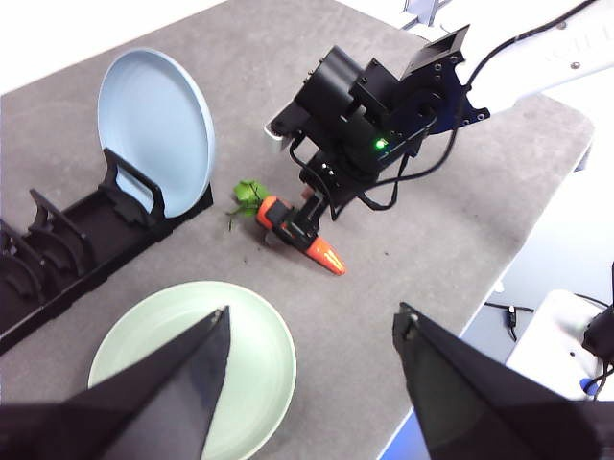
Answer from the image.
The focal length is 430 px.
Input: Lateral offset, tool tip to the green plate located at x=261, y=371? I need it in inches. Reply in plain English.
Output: Measured left/right from the fingertips, the green plate located at x=261, y=371 sits 2.2 inches left.
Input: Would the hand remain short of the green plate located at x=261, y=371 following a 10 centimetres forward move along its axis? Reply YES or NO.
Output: YES.
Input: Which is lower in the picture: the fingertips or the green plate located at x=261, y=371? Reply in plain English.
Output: In the picture, the green plate located at x=261, y=371 appears lower than the fingertips.
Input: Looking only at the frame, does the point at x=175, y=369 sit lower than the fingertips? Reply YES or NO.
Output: YES.
